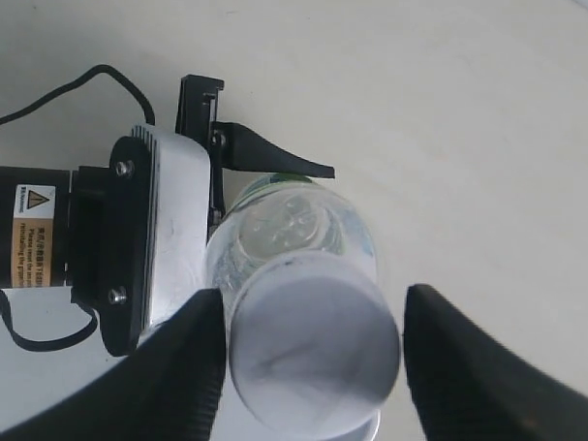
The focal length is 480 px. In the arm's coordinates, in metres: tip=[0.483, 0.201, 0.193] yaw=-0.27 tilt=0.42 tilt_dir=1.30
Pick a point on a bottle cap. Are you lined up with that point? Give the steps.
Bottle cap: pixel (315, 350)
Spot straight below the gripper: (314, 324)
Gap right in the picture ≈ 0.000 m
Gap up in the picture ≈ -0.001 m
Picture right, in the arm's axes = (cos(yaw), sin(yaw)) = (cos(-0.27), sin(-0.27)) = (0.964, -0.267)
Picture up, in the arm's axes = (-sin(yaw), cos(yaw)) = (0.267, 0.964)
Move = gap right × picture right + gap up × picture up = 0.000 × (0.964, -0.267) + (-0.001) × (0.267, 0.964) = (0.000, -0.001) m
New position = tip + move = (0.483, 0.201) + (0.000, -0.001) = (0.483, 0.200) m
Length of the move = √(0.000² + (-0.001)²) = 0.001 m
Lined up (within 0.02 m)? 0.001 < 0.02, so yes
